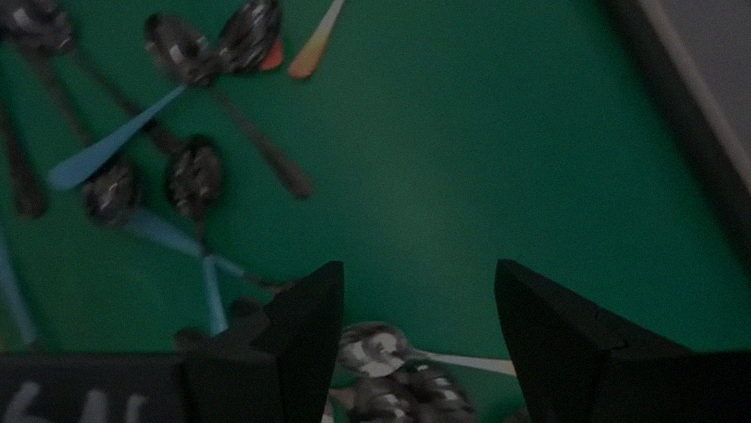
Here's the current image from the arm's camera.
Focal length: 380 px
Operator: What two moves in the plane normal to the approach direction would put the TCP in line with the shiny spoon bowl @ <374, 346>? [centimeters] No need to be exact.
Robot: Adjust 1 centimetre to the left and 11 centimetres down.
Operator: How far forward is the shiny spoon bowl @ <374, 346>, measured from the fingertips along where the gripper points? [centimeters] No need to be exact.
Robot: 10 centimetres in the pointing direction.
